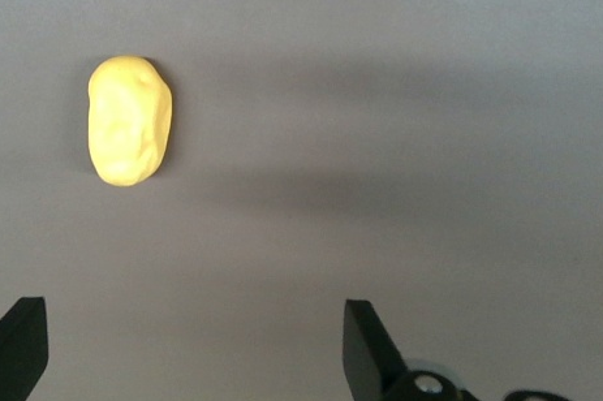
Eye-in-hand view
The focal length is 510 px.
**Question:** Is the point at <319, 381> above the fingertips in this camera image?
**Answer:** No.

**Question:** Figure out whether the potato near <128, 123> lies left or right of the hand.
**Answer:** Left.

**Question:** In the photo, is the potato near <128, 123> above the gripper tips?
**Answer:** Yes.

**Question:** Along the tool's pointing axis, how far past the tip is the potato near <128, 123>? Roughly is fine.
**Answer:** 7 in.

